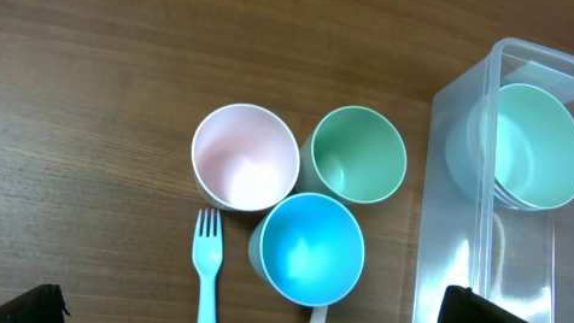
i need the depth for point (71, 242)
29.6 centimeters
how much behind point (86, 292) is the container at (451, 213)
6.2 centimeters
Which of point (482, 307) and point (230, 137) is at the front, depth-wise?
point (482, 307)
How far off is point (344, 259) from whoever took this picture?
28.9 centimeters
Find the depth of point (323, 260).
30.7 centimeters
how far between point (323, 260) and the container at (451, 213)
12.8 centimeters
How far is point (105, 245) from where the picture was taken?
30.4 centimeters
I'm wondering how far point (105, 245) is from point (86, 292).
3.8 centimeters
